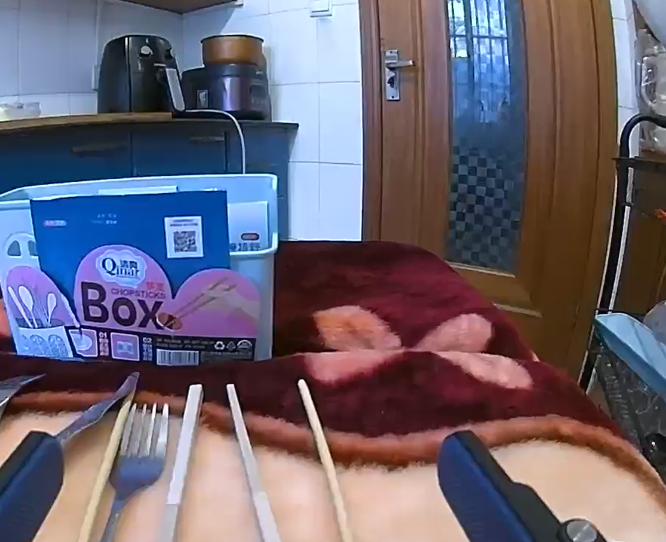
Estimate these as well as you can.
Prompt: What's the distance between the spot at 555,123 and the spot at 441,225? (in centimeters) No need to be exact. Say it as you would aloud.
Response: Fifty-three centimetres.

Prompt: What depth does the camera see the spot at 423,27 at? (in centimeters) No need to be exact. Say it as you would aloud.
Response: One hundred thirty-six centimetres.

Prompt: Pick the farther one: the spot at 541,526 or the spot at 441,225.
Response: The spot at 441,225.

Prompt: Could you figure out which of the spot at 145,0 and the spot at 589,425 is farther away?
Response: The spot at 145,0.

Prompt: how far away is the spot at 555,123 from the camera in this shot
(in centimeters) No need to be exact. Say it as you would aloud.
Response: One hundred twenty-nine centimetres.

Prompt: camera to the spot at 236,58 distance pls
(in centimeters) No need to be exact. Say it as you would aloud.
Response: One hundred forty-four centimetres.

